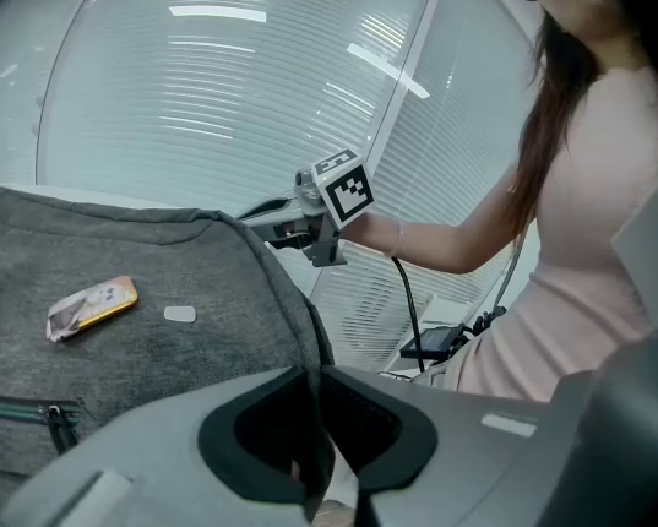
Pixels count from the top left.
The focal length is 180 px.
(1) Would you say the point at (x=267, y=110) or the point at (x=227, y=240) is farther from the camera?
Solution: point at (x=267, y=110)
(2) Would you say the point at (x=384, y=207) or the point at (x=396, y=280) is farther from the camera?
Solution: point at (x=396, y=280)
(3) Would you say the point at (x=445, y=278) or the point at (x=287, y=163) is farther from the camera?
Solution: point at (x=445, y=278)
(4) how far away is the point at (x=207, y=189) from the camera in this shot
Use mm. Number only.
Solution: 413
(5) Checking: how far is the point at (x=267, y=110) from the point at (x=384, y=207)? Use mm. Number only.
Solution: 421
